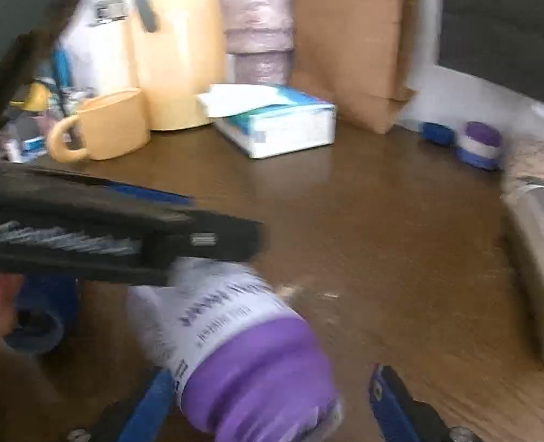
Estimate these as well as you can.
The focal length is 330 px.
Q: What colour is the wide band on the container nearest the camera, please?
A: Purple
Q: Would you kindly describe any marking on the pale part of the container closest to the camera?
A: It has dark printed lettering on it, too blurry to read clearly.
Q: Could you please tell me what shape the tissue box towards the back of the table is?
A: The tissue box is a rectangular box shape.
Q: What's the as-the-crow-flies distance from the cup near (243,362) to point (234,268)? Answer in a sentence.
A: The segment joining the cup near (243,362) and point (234,268) has a length of 4.5 cm.
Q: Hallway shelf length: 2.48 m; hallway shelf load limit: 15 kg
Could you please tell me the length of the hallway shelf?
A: 2.48 m
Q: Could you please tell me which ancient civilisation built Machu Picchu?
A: Machu Picchu was built by the Inca civilisation.
